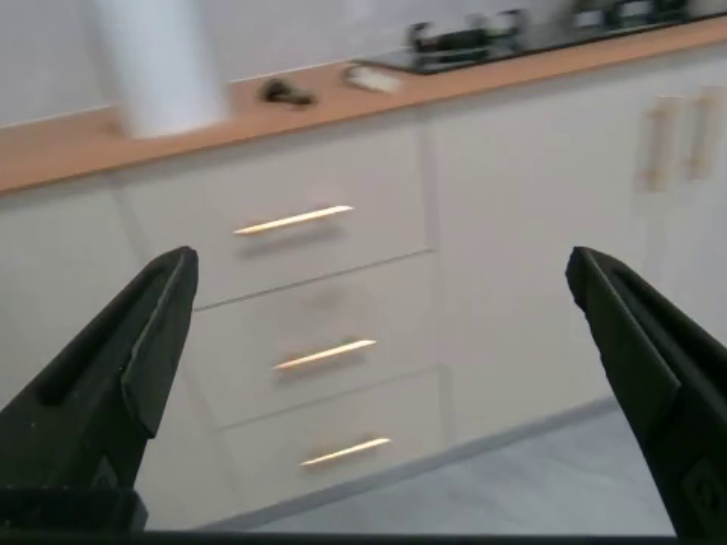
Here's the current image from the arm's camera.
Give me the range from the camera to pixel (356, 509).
38.5 inches from the camera.

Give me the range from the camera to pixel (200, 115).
23.4 inches from the camera.

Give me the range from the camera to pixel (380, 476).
39.3 inches from the camera.

